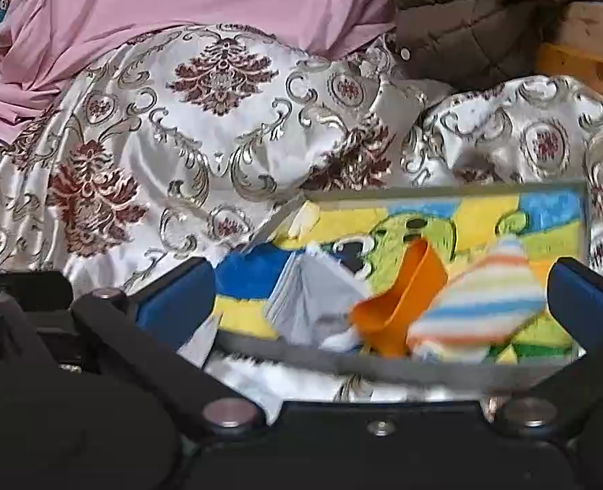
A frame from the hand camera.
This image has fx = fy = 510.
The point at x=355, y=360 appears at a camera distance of 36.2 centimeters.
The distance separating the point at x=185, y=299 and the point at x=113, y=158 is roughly 58.1 centimeters.
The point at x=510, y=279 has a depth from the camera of 35.6 centimeters.
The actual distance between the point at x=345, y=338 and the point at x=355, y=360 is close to 4.2 centimeters.
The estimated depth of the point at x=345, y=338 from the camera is 40.3 centimeters.
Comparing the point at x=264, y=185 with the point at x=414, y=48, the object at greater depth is the point at x=414, y=48.
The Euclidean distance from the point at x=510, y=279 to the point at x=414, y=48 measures 56.3 centimeters.
